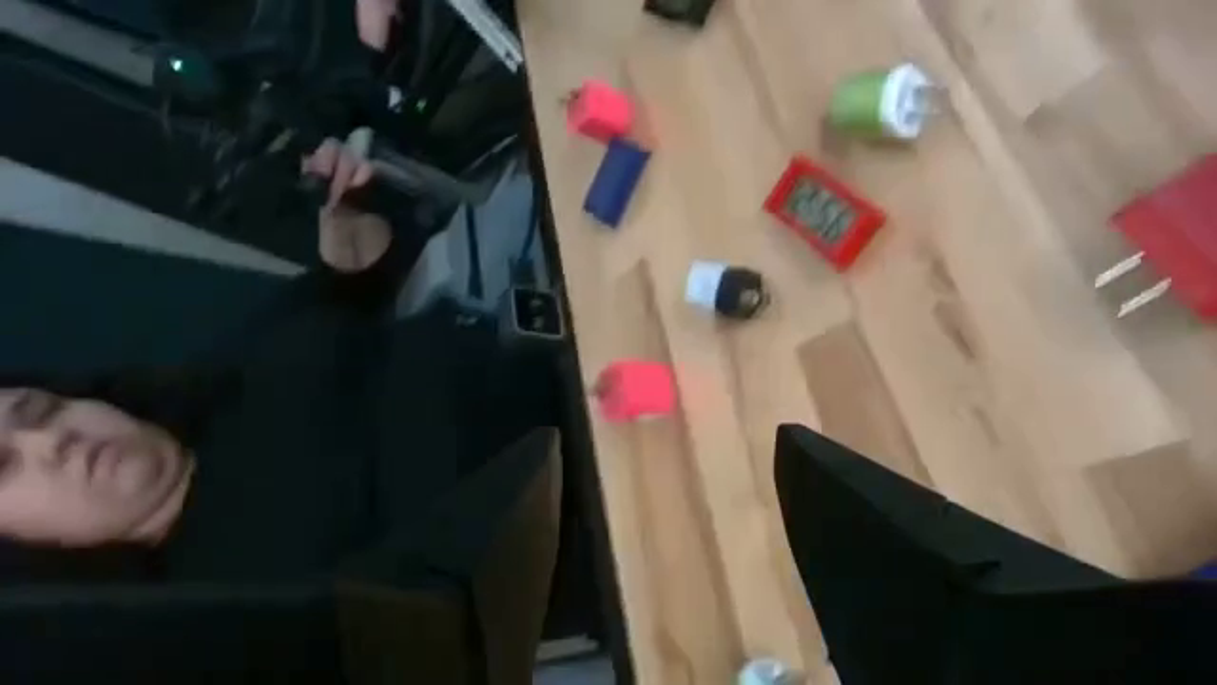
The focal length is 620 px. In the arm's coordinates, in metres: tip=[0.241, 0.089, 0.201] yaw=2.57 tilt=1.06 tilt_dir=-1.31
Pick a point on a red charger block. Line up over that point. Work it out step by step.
Red charger block: pixel (598, 107)
Going straight down, the gripper lands at: (1091, 481)
Error right in the picture ≈ -0.253 m
Error up in the picture ≈ 0.286 m
Picture right, in the arm's axes = (cos(yaw), sin(yaw)) = (cos(2.57), sin(2.57)) = (-0.841, 0.541)
Picture up, in the arm's axes = (-sin(yaw), cos(yaw)) = (-0.541, -0.841)
Move = error right × picture right + error up × picture up = -0.253 × (-0.841, 0.541) + 0.286 × (-0.541, -0.841) = (0.058, -0.377) m
Goal = tip + move = (0.241, 0.089) + (0.058, -0.377) = (0.299, -0.288) m
Distance to move = √(0.058² + (-0.377)²) = 0.381 m
Lined up already (within 0.02 m)? 0.381 ≥ 0.02, so no
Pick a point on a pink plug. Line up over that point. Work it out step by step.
Pink plug: pixel (636, 383)
Going straight down, the gripper lands at: (1091, 481)
Error right in the picture ≈ -0.219 m
Error up in the picture ≈ 0.067 m
Picture right, in the arm's axes = (cos(yaw), sin(yaw)) = (cos(2.57), sin(2.57)) = (-0.841, 0.541)
Picture up, in the arm's axes = (-sin(yaw), cos(yaw)) = (-0.541, -0.841)
Move = error right × picture right + error up × picture up = -0.219 × (-0.841, 0.541) + 0.067 × (-0.541, -0.841) = (0.148, -0.175) m
Goal = tip + move = (0.241, 0.089) + (0.148, -0.175) = (0.389, -0.086) m
Distance to move = √(0.148² + (-0.175)²) = 0.229 m
Lined up already (within 0.02 m)? 0.229 ≥ 0.02, so no
